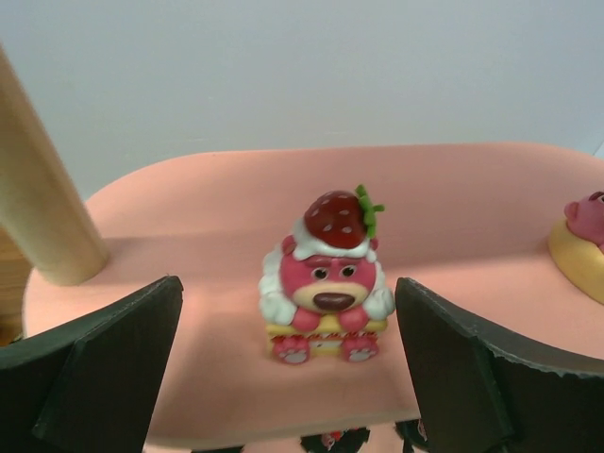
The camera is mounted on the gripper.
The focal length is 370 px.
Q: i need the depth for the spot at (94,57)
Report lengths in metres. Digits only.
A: 0.353
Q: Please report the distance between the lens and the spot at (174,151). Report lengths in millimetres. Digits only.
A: 445
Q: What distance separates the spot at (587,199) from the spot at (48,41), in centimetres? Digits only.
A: 44.4
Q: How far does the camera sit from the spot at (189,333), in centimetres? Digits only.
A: 16.0
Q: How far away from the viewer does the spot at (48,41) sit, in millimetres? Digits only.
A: 336
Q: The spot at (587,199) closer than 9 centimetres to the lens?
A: no
